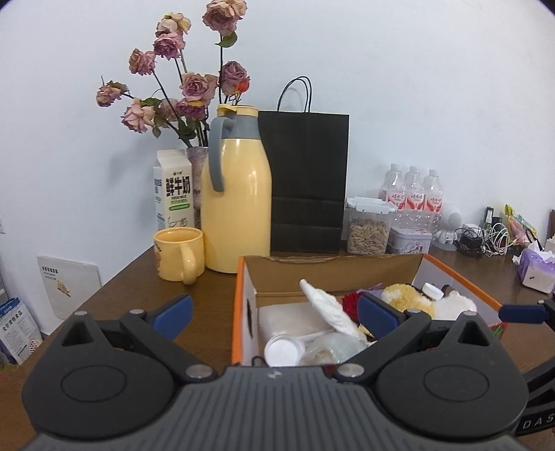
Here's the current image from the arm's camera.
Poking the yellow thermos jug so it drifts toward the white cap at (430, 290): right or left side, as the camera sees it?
left
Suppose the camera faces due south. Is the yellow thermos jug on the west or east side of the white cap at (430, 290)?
east
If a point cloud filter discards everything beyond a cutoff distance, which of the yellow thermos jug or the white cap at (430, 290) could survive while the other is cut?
the white cap
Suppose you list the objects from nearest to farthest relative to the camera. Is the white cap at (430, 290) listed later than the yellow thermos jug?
no
